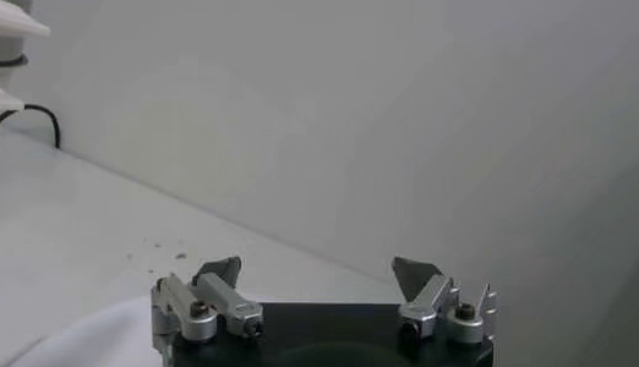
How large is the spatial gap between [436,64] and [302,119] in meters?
0.188

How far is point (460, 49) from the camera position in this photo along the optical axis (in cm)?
52.0

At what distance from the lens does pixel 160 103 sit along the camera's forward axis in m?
0.577

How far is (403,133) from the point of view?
1.800ft

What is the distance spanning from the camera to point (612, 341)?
0.582 metres

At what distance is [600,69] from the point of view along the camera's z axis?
20.09 inches

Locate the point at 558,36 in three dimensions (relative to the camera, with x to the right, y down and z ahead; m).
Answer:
(0.294, -0.182, 0.507)

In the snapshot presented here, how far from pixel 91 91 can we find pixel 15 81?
133 mm

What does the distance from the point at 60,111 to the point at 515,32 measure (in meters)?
0.651

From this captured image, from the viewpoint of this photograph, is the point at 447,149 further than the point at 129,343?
Yes

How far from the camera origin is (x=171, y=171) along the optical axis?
59.1 centimetres

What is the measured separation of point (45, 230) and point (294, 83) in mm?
340

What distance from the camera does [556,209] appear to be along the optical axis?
55.0cm

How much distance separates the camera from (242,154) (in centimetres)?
57.6

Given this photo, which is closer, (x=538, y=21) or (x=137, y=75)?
(x=538, y=21)

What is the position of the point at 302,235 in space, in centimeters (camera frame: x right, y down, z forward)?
(-2.5, 7.5, 58.9)

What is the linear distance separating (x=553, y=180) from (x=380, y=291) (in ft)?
0.884

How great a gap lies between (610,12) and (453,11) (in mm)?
182

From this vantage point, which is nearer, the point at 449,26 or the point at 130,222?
the point at 130,222

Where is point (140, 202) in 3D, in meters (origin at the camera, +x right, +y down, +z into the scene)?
(-0.237, 0.025, 0.525)

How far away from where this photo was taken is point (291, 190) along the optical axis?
0.578m

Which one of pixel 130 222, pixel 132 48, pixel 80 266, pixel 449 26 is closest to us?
pixel 80 266

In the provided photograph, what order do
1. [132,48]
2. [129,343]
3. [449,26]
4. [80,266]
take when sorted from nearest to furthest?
[129,343], [80,266], [449,26], [132,48]
